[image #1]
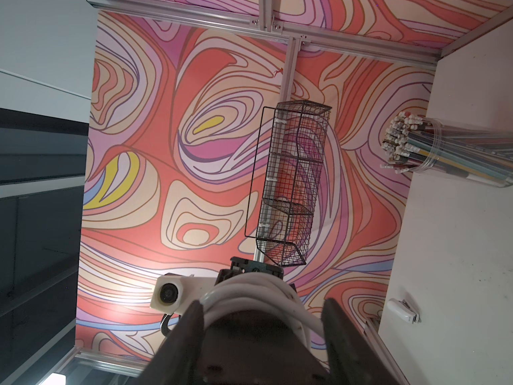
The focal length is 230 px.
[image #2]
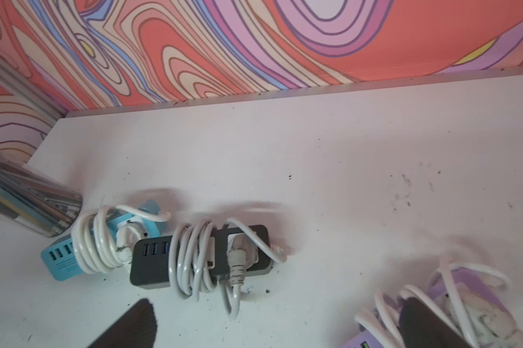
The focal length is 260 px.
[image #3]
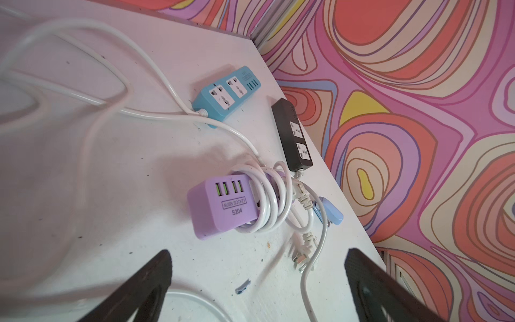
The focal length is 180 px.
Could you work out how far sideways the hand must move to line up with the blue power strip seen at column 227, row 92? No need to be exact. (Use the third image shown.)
Left 5 centimetres.
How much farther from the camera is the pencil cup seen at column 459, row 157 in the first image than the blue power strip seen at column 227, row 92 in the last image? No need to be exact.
5 centimetres.
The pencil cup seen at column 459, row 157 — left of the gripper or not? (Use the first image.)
No.
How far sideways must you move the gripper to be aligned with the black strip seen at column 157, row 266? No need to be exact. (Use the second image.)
Left 14 centimetres.
